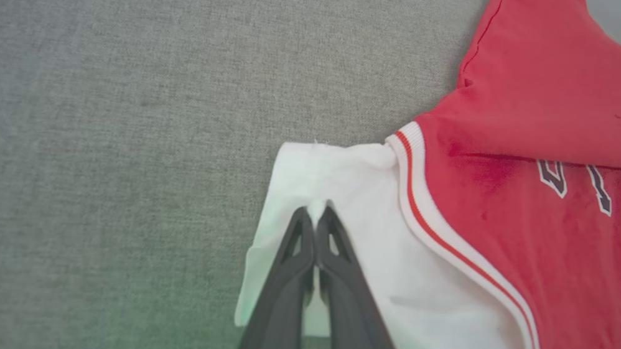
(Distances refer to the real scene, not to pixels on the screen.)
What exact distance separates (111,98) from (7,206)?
0.160ft

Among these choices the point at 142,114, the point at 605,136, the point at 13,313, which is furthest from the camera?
the point at 605,136

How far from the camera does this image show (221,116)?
124mm

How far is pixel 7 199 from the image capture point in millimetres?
95

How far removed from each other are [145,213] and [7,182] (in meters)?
0.044

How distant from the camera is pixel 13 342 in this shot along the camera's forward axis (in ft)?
0.279

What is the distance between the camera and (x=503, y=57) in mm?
180

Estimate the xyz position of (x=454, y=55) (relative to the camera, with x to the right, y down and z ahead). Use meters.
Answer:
(0.080, -0.066, 0.164)

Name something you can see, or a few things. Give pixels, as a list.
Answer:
- white sleeve [357,198]

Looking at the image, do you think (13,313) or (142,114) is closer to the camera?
(13,313)

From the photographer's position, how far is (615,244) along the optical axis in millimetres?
153

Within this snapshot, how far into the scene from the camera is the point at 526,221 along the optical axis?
144mm

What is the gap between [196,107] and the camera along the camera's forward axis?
0.123m

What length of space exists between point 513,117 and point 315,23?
11.3cm

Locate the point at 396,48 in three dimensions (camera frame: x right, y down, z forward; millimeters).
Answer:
(44, -65, 154)

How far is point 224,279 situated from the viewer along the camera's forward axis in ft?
0.353

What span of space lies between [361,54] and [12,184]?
0.146m

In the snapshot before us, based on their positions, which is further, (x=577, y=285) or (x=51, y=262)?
(x=577, y=285)
